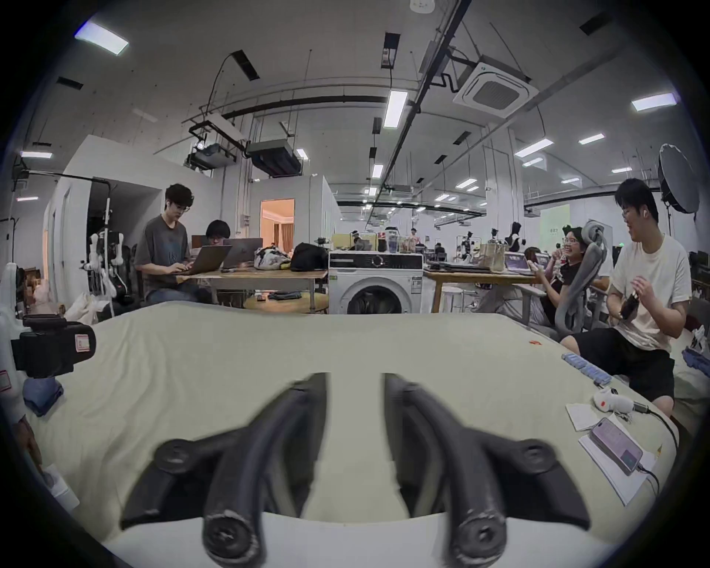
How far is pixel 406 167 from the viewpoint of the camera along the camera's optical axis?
25.903 ft

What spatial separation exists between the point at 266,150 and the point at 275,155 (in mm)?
272

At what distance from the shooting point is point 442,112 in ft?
14.68

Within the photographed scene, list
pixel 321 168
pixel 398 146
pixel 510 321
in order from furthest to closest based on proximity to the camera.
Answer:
pixel 321 168 → pixel 398 146 → pixel 510 321

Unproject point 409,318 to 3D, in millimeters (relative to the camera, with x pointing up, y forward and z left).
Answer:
(-157, 923, -249)

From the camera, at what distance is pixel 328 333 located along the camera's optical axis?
752mm

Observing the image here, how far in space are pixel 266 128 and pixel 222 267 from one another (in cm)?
664.8

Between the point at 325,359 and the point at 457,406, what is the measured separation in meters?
0.36

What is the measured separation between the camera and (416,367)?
51.2 centimetres

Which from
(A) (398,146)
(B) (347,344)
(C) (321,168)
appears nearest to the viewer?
(B) (347,344)

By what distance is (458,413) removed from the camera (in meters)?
0.32

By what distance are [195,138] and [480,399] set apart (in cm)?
678.5

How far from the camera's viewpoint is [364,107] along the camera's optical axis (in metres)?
4.71

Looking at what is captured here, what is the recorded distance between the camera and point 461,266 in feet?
4.26

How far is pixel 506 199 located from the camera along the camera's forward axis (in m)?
4.93

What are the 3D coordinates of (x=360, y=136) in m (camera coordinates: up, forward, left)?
(5.445, 6.542, -0.202)

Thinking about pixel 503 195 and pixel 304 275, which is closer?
pixel 304 275

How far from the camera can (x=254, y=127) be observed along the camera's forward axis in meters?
4.66

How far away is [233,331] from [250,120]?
6597 mm

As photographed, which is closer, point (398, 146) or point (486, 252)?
point (486, 252)

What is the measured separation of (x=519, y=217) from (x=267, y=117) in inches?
322.86

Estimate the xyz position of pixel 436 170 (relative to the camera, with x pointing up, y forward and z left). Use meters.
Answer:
(4.899, 7.777, -3.497)
